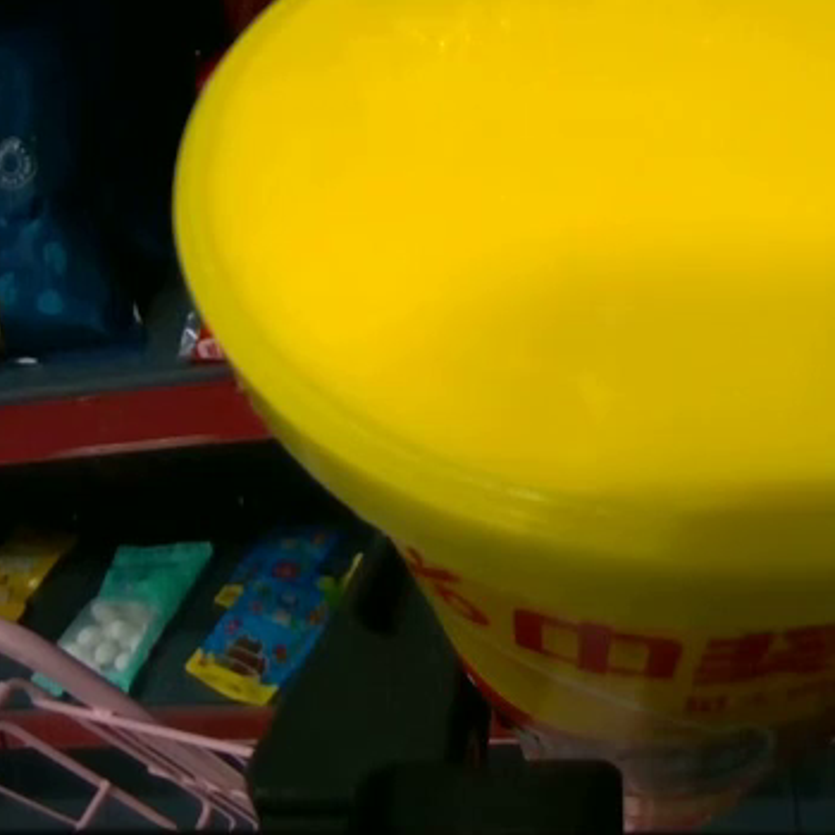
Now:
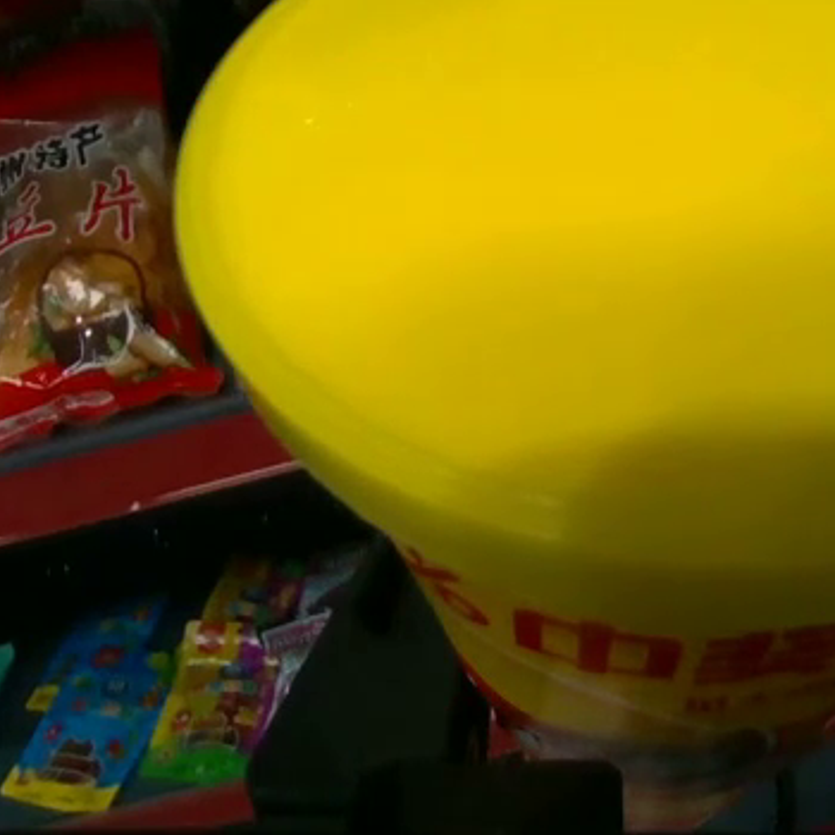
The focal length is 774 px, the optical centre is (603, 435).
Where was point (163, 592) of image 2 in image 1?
[336, 525]
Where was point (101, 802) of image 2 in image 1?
[261, 698]
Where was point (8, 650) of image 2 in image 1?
[208, 547]
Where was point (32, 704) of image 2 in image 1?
[219, 599]
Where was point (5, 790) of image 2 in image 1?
[189, 667]
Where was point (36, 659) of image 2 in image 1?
[228, 560]
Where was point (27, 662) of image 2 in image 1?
[220, 561]
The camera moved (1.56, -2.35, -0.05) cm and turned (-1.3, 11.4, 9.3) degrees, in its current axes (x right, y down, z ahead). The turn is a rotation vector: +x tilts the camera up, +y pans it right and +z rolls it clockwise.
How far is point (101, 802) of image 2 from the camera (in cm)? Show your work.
Same point in image 1: (261, 698)
Lens distortion: small
With the camera's turn undone = (261, 698) rotated by (1.3, -11.4, -9.3) degrees = (115, 777)
Parallax in y = 777 - 802 = -25 px
Pixels from centre = 777 - 435 = 342 px
Depth = (focal length * move down - pixels from centre * move ahead) / parallax = (774 * (-2.35) - 342 * (-0.05)) / (-25) = (-1818.9 - (-17.1)) / (-25) = -1801.8 / (-25) = 72.1 cm
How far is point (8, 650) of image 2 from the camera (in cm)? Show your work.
Same point in image 1: (208, 547)
Lens distortion: too large to triangulate
Depth ~ 85.8 cm
